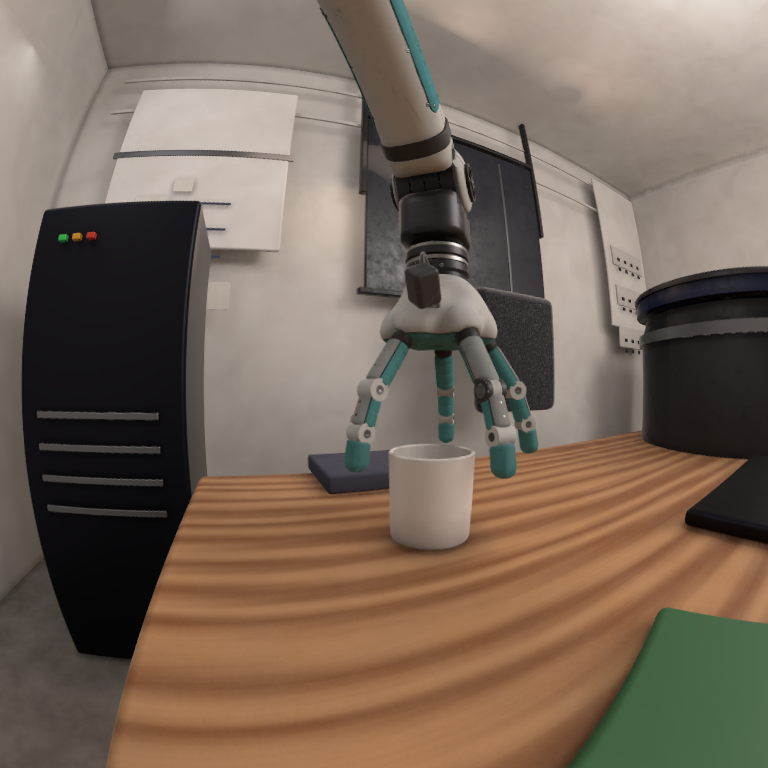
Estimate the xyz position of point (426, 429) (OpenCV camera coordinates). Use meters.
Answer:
(0.243, 0.260, 2.056)

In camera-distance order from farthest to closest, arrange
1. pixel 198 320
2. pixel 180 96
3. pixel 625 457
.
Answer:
pixel 180 96 → pixel 198 320 → pixel 625 457

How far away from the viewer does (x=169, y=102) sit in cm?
133.8

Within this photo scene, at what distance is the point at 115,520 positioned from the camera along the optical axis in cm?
77.5

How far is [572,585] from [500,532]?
132mm

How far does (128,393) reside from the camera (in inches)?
31.66

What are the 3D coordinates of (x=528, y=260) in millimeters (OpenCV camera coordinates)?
(963, -823, 2199)

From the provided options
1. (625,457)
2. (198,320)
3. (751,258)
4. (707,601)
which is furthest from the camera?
(751,258)

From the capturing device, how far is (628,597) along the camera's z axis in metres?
0.203

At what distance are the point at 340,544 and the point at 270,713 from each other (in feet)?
0.743

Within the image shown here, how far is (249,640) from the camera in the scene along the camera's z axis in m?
0.183

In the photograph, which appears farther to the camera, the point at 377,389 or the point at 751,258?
the point at 751,258

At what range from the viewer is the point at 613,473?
569mm

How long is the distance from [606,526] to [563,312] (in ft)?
8.277

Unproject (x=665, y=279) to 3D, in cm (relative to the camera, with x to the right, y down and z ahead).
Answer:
(282.9, -105.0, 278.6)

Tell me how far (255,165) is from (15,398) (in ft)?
5.547

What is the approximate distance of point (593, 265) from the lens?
8.791ft

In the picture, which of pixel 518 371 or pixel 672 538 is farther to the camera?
pixel 518 371

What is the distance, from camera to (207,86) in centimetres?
152.9

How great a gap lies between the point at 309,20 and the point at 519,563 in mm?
2529

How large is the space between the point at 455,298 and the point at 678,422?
0.797 meters

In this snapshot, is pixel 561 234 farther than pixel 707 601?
Yes

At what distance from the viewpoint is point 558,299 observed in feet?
8.143
